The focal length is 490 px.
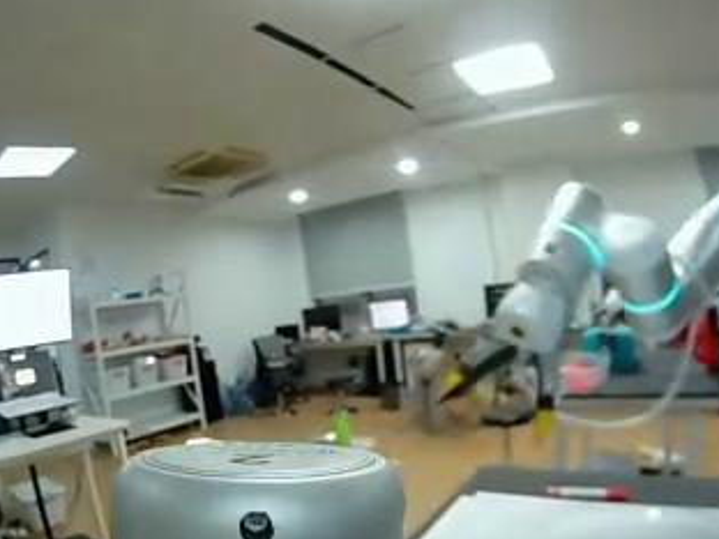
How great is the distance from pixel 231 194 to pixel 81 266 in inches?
70.01

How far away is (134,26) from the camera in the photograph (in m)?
2.08

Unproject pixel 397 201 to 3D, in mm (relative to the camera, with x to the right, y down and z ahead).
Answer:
(447, -788, 5599)

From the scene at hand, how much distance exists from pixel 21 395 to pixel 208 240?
379.3cm

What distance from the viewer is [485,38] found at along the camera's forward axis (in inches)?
108.10

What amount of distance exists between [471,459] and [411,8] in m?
2.82

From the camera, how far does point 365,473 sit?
0.243ft

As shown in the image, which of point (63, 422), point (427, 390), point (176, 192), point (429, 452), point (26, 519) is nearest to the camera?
point (63, 422)

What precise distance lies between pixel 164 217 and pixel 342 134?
2298 mm

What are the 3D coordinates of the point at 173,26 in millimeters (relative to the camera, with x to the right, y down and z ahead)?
(-861, -1310, 2181)

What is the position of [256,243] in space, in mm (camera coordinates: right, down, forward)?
(-1240, -340, 5923)

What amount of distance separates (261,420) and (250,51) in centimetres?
370.3

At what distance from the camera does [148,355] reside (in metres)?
4.62

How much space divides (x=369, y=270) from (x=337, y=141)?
1.83 metres

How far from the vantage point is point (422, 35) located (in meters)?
2.70

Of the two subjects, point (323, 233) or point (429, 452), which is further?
point (323, 233)

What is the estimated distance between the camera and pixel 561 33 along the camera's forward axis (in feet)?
8.70

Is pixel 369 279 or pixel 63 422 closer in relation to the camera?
pixel 63 422

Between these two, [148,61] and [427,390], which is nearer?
[148,61]

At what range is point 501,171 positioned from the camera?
201.73 inches

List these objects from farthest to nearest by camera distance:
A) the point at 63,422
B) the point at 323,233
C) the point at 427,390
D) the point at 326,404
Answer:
the point at 323,233, the point at 326,404, the point at 427,390, the point at 63,422

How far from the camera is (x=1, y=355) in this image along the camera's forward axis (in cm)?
177.2

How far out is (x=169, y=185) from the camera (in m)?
4.65
